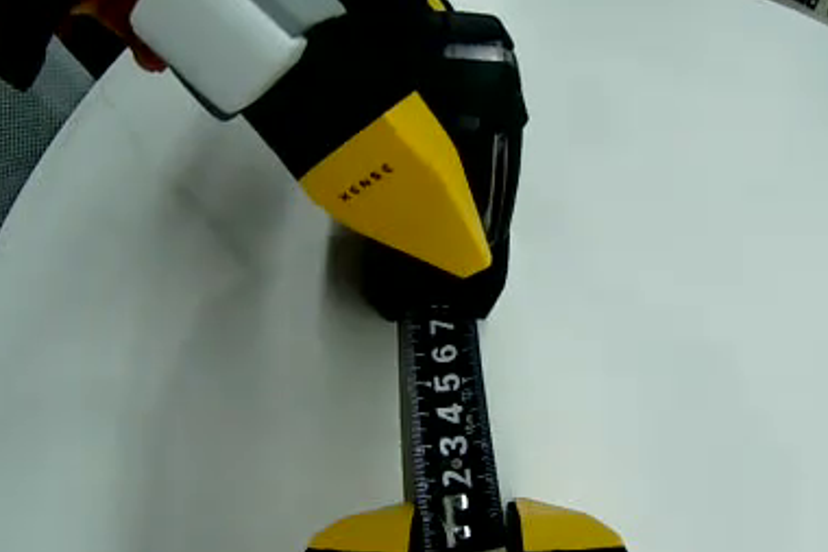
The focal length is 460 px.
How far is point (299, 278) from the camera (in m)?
0.166
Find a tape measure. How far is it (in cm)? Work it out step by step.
Position in the image: (452, 472)
Endpoints: (404, 436), (488, 424)
Size in pixels = sqrt((488 - 404)**2 + (436 - 424)**2) = 85 px
True size ~ 2.4 cm
Distance = focal length * true size / size in pixels = 460 * 2.4 / 85 = 13.0 cm
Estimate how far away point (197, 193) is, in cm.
18.6
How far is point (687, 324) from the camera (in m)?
0.168
